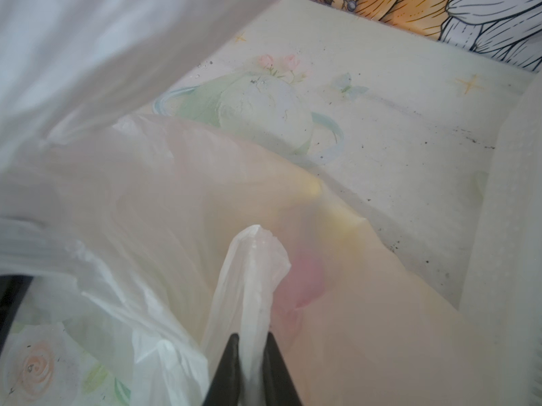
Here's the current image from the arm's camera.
**Question:** Can you tell if pixel (313, 69) is more than 80 cm away from the camera?
A) Yes
B) No
**Answer:** B

**Question:** whats closer to the camera pixel (404, 99) or pixel (277, 42)
A) pixel (277, 42)
B) pixel (404, 99)
**Answer:** B

**Question:** Pixel (463, 180) is how far from the camera?
A) 43.7 cm
B) 27.4 cm
**Answer:** B

**Question:** how far away is pixel (252, 119) from the camera in this shot
A) 20.6 cm
B) 31.8 cm
C) 49.2 cm
**Answer:** B

**Question:** Compute the depth of pixel (83, 359) in camera coordinates.
A) 21.3 cm
B) 13.5 cm
**Answer:** A

**Question:** how far between pixel (313, 69) and pixel (83, 359)
A) 44.3 cm
B) 22.1 cm
**Answer:** A

**Question:** I want to know how far pixel (387, 144) is from the camera.
A) 9.9 cm
B) 50.9 cm
C) 29.5 cm
D) 17.1 cm
**Answer:** C

